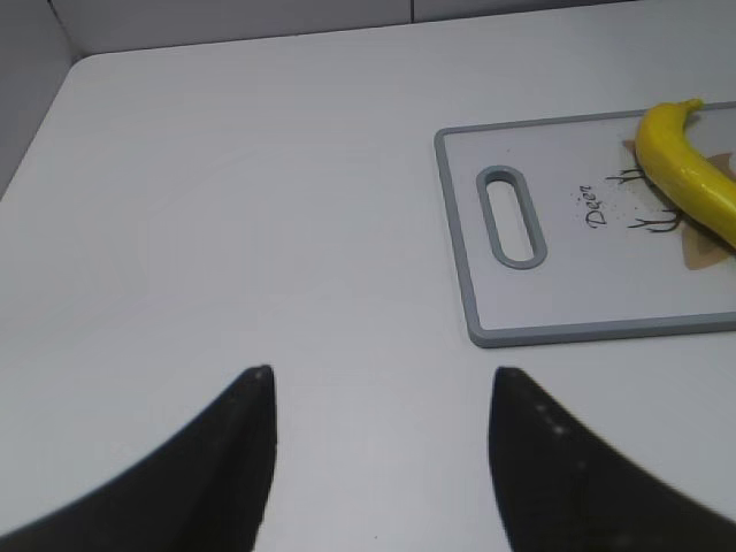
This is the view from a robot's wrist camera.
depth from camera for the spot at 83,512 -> about 6.9 centimetres
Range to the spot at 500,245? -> about 42.4 centimetres
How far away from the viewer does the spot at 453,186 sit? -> about 46.9 centimetres
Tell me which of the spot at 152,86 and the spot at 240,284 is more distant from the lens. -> the spot at 152,86
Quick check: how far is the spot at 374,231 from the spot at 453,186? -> about 7.9 centimetres
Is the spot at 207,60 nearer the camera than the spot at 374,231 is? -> no
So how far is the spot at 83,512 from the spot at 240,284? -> about 36.4 centimetres
